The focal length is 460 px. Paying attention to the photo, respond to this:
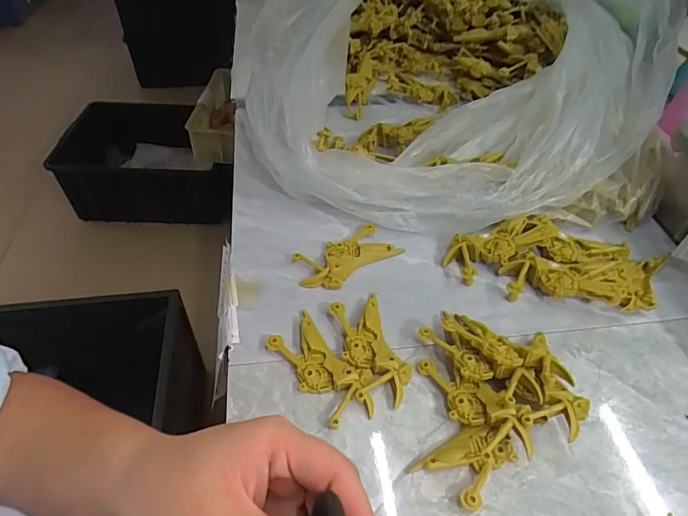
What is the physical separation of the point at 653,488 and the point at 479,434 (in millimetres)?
123

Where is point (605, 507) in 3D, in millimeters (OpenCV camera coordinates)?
(175, 167, 306)

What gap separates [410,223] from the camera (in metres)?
0.47

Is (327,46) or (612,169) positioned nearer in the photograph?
(612,169)

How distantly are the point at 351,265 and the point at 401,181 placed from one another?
0.10m

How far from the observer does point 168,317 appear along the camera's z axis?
3.355 feet

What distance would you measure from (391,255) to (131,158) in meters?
1.81

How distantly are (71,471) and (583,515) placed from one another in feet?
1.02

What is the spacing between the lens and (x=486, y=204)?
46.0 centimetres

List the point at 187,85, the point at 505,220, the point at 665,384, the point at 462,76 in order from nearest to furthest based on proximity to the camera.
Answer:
the point at 665,384 → the point at 505,220 → the point at 462,76 → the point at 187,85

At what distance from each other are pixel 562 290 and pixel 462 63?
0.42m

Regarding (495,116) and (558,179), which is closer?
(558,179)

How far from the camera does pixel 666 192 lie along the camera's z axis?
489 mm

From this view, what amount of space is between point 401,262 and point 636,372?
0.22 meters

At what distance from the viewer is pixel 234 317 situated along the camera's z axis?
398 millimetres

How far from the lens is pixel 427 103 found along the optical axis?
64.9 cm

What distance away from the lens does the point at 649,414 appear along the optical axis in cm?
35.2

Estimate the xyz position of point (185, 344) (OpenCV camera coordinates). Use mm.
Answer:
(-365, 199, 1052)

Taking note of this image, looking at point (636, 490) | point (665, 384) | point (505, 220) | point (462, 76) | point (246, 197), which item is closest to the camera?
point (636, 490)

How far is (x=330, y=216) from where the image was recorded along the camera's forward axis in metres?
0.49

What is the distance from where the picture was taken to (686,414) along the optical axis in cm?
35.2

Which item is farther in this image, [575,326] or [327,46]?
[327,46]

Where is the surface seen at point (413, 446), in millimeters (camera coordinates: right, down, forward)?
(50, 135, 326)
